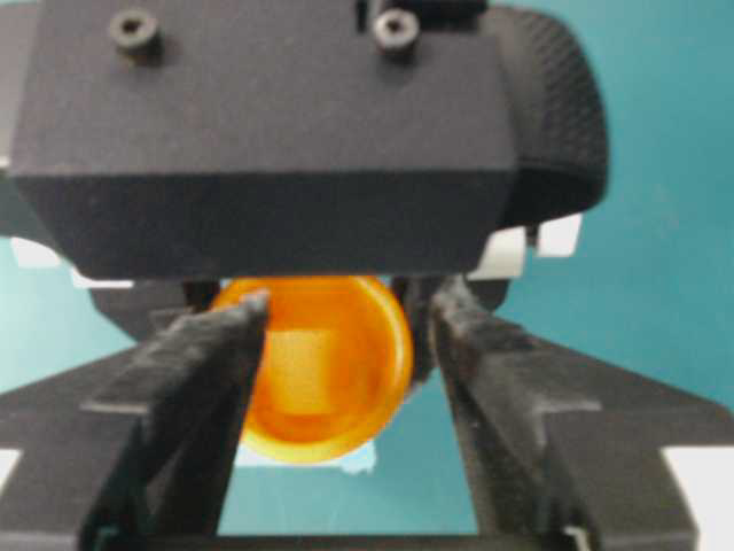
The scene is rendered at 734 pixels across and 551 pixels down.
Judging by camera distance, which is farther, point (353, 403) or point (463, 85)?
point (353, 403)

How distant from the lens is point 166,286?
174 millimetres

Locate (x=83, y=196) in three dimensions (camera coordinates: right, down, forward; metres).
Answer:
(-0.026, -0.008, 0.070)

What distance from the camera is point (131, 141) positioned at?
68mm

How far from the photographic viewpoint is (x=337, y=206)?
0.075 m

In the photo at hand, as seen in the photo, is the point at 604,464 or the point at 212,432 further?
the point at 212,432

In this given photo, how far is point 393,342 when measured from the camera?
0.203m

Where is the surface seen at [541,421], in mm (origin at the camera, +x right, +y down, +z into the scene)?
(23, 18, 97)

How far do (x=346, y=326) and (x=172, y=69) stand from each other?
0.476 ft

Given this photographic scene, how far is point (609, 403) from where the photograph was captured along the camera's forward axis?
9.5cm

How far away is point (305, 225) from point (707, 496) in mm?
51

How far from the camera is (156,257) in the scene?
8.2 centimetres

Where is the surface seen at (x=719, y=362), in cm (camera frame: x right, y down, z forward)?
(16.2, 3.4, 33.8)

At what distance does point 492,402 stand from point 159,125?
72 millimetres

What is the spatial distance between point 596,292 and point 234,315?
24.6cm

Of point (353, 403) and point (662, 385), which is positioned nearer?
point (662, 385)

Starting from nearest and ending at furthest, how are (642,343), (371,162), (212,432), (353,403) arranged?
(371,162)
(212,432)
(353,403)
(642,343)

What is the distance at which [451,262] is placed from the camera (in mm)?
89

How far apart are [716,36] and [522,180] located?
1.222ft

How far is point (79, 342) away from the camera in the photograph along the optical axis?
315 millimetres

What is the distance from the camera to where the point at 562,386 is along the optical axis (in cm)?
10.1

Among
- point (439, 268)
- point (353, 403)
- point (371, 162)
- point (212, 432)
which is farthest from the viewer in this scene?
point (353, 403)

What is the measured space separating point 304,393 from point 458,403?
2.97 inches
